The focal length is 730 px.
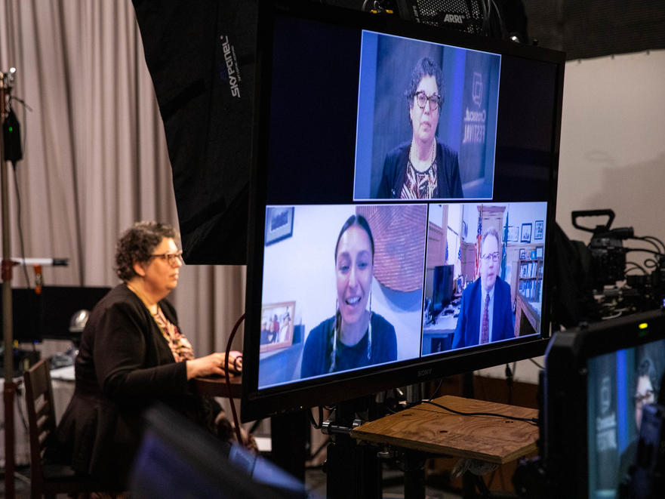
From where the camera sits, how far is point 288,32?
51.5 inches

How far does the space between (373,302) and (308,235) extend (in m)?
0.23

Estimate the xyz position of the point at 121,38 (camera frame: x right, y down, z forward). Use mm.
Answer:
(-1300, -1300, 4482)

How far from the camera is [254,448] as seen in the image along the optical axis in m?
3.08

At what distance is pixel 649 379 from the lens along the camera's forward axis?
1.07m

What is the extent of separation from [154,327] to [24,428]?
2143mm

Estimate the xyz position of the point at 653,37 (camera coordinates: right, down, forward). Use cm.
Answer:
(159, -105, 364)

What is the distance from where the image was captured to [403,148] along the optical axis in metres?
1.53

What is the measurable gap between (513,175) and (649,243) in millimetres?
1906

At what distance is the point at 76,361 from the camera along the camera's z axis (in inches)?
114

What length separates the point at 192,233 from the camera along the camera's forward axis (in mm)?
1580

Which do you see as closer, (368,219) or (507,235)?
(368,219)

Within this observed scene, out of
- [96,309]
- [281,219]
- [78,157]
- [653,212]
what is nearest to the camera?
[281,219]

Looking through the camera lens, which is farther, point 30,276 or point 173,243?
point 30,276

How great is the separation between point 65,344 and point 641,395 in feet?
14.0

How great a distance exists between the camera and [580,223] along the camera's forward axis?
12.1ft

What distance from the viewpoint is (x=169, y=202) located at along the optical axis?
15.0 ft

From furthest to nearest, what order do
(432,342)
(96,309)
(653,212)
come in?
(653,212) > (96,309) > (432,342)

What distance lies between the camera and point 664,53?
3.53 meters

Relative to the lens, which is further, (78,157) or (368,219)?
(78,157)

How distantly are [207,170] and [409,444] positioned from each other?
0.72 metres

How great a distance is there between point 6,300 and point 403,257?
7.61 feet

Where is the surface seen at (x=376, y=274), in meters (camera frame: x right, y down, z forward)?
(0.09, 0.05, 1.49)
